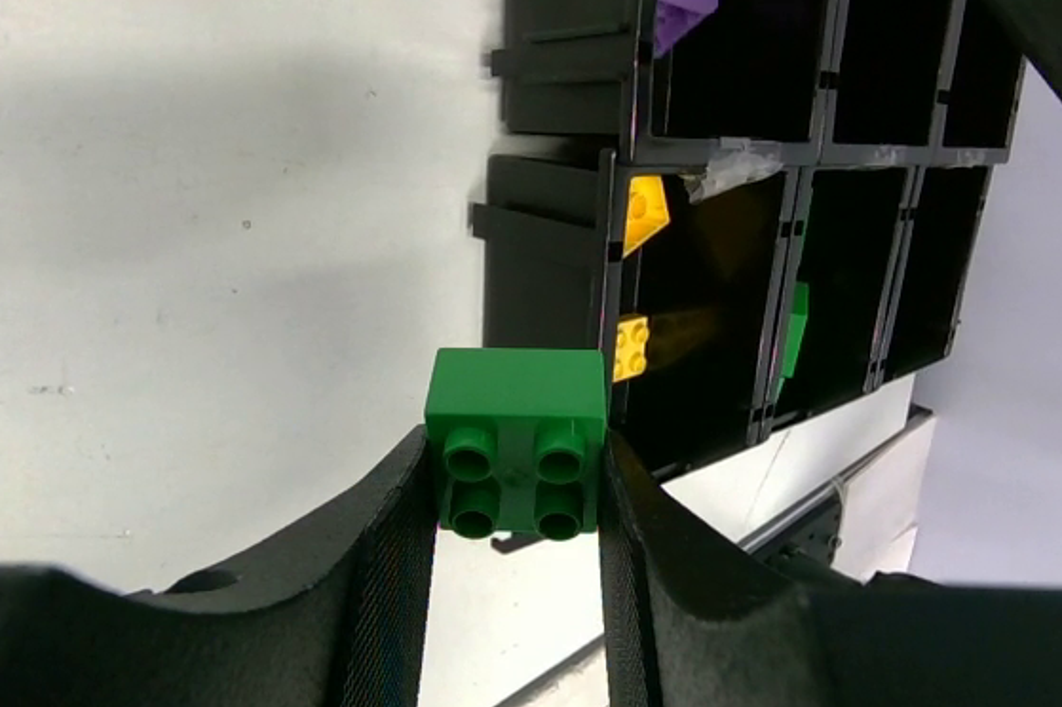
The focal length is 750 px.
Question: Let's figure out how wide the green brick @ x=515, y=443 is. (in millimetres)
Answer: I'd say 30 millimetres.

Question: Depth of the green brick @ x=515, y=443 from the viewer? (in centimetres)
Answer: Approximately 12.8 centimetres.

